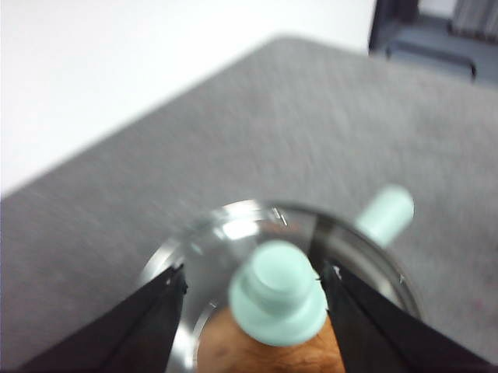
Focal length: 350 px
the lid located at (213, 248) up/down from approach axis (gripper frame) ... down: 51 mm
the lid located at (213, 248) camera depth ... 238 mm
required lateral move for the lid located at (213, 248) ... left
